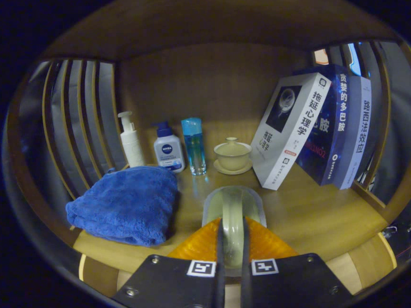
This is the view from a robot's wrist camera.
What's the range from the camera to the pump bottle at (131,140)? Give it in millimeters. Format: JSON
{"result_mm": 342}
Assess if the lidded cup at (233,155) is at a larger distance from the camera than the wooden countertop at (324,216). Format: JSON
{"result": true}
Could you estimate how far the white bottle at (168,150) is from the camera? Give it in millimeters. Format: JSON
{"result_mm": 349}
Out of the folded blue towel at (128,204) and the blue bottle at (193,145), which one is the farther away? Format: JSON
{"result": "blue bottle"}
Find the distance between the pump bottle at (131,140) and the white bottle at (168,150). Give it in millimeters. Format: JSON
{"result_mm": 98}
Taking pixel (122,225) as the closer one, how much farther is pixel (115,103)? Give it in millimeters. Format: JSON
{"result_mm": 197}
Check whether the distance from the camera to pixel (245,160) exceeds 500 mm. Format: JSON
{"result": false}
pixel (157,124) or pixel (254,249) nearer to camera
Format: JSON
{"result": "pixel (254,249)"}
